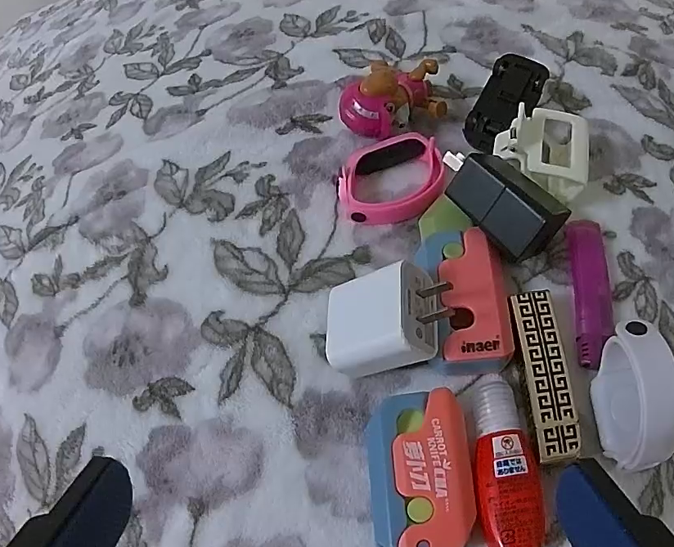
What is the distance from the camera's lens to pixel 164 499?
0.21m

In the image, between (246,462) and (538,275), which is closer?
(246,462)

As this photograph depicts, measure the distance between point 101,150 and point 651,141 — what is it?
0.40 m

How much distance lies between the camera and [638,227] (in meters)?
0.25

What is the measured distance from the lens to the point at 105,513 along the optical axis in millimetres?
90

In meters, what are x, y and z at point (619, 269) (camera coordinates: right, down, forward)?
(0.149, -0.005, 0.237)

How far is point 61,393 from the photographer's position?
25.4cm

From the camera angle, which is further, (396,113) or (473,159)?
(396,113)

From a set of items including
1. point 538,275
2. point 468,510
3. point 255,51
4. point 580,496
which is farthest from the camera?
point 255,51

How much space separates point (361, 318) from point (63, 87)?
42.9cm

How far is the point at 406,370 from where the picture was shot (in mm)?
231

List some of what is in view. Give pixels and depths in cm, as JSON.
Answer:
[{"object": "flowered blanket", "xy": [99, 264], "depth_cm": 29.8}, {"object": "pink toy", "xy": [385, 105], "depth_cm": 27.8}, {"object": "white charger", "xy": [377, 321], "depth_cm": 20.7}]

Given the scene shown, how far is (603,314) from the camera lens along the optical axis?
0.713 ft

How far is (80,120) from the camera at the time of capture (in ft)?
1.30

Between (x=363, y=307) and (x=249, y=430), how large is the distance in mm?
80

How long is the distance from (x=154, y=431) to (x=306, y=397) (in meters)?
0.08

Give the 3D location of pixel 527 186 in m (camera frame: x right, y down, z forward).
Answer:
(0.092, -0.043, 0.231)

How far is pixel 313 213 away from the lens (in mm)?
287
